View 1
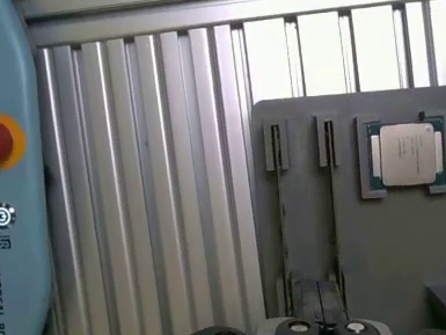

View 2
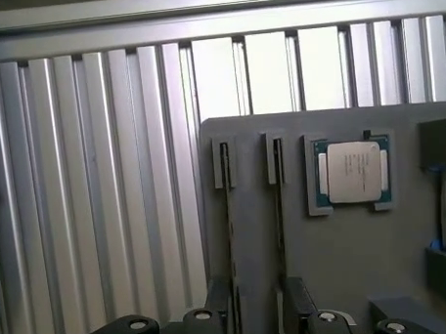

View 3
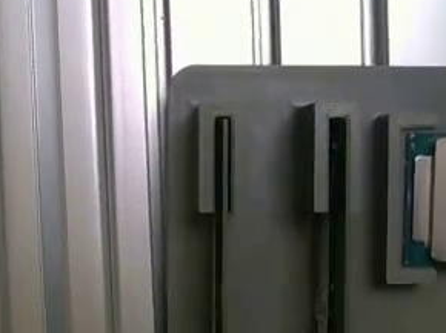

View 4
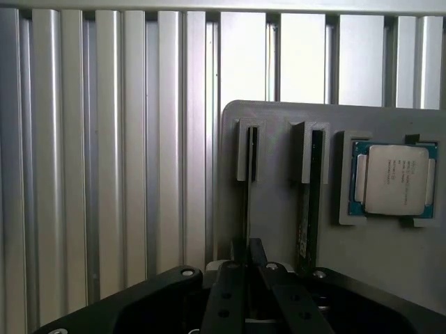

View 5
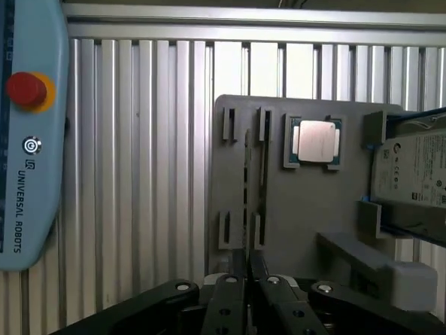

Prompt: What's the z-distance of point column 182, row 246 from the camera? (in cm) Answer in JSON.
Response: {"estimate_cm": 32.1}

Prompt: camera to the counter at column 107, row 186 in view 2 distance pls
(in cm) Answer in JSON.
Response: {"estimate_cm": 29.0}

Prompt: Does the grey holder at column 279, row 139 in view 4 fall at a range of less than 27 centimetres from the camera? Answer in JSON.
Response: {"estimate": true}

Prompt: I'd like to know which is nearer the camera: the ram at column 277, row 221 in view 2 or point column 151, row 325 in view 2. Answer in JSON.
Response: {"estimate": "point column 151, row 325 in view 2"}

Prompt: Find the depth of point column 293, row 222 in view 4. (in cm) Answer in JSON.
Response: {"estimate_cm": 17.6}

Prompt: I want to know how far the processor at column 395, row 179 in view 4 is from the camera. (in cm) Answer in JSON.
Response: {"estimate_cm": 16.2}

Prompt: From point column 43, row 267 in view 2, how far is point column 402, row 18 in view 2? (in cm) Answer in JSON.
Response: {"estimate_cm": 33.3}

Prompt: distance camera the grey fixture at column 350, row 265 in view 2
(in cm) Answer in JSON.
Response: {"estimate_cm": 28.4}

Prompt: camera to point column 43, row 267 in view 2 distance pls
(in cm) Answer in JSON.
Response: {"estimate_cm": 28.7}

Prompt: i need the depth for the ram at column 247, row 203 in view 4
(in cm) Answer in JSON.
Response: {"estimate_cm": 16.5}

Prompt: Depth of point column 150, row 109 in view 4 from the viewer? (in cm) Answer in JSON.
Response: {"estimate_cm": 18.1}

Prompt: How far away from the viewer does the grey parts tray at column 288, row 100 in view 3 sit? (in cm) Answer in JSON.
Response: {"estimate_cm": 21.8}

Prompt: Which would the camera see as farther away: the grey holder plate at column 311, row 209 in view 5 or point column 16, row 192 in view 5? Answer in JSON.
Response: {"estimate": "grey holder plate at column 311, row 209 in view 5"}

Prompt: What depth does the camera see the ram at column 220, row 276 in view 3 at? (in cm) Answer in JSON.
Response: {"estimate_cm": 21.2}

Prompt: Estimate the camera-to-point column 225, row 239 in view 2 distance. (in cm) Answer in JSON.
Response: {"estimate_cm": 28.4}

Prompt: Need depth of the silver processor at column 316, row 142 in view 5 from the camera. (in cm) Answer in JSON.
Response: {"estimate_cm": 30.7}

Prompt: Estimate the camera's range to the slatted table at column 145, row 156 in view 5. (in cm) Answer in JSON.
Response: {"estimate_cm": 32.0}

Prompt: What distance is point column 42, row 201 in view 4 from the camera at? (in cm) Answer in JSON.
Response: {"estimate_cm": 17.9}

